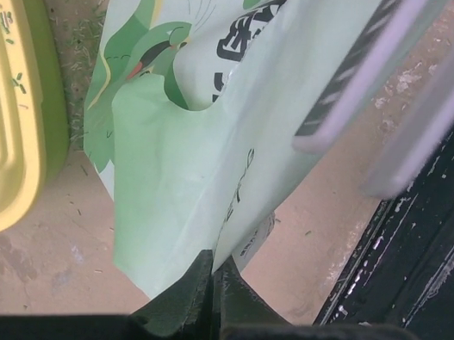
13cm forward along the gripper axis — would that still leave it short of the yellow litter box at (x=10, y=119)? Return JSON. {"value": false}
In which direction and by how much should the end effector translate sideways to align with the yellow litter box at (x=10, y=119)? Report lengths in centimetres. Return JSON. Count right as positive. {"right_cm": -13.7}
